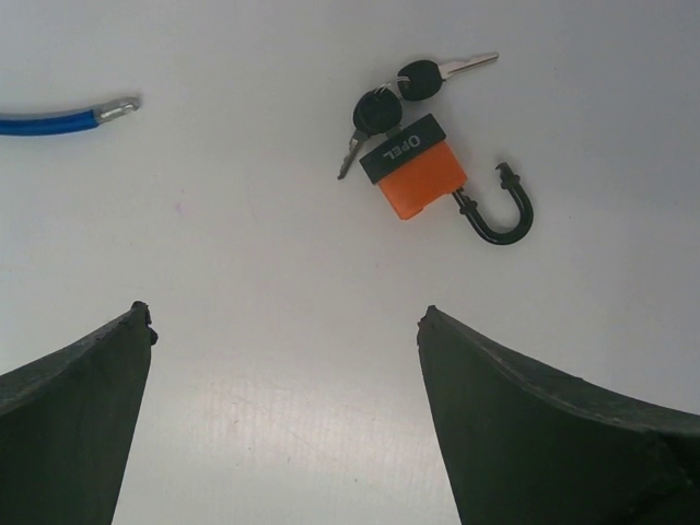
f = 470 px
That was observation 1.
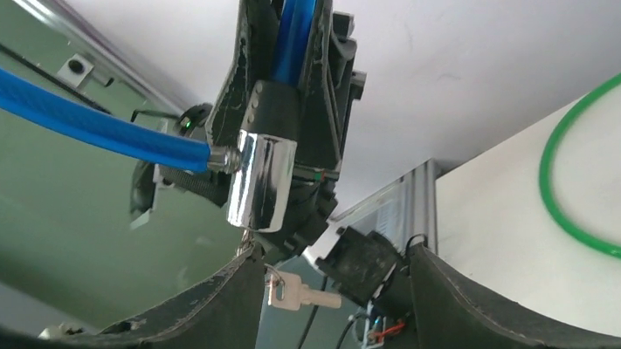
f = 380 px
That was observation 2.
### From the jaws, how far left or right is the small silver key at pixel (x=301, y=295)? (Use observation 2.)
0.7 in to the left

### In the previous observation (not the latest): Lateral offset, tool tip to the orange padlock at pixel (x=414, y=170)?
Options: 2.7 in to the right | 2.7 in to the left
2.7 in to the right

